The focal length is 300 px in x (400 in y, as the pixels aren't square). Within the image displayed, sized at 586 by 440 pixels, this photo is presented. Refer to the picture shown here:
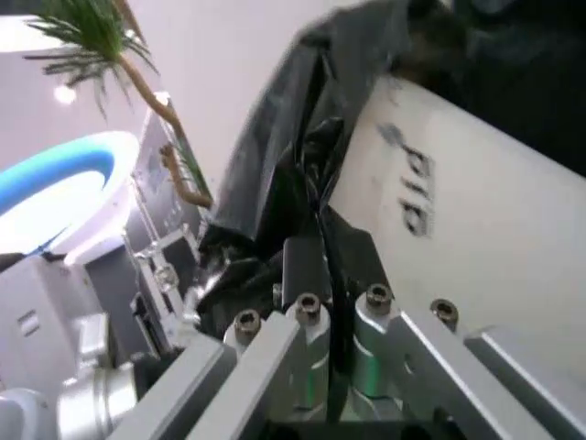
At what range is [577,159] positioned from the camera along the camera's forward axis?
32.2 cm

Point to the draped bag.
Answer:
[293,156]

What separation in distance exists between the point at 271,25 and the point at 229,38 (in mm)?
135

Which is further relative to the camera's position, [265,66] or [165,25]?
[165,25]

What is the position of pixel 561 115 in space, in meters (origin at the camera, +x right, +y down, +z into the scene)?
(0.302, -0.089, 0.323)

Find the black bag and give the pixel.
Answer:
(330, 266)

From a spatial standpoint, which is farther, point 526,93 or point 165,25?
point 165,25

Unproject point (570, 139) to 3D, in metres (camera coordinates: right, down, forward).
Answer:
(0.312, -0.069, 0.323)

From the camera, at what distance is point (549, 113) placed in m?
0.33

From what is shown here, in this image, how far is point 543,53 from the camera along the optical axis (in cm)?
32.3

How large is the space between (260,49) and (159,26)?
1.284 ft

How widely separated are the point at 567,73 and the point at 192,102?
784mm

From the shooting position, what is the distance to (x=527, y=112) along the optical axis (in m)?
0.34

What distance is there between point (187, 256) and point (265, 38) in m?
0.86

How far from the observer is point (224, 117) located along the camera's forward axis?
765 millimetres

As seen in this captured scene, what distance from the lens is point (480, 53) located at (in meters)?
0.36

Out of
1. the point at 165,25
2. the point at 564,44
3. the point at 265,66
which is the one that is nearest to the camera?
the point at 564,44

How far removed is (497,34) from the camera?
0.34 metres

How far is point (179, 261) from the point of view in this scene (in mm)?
1243
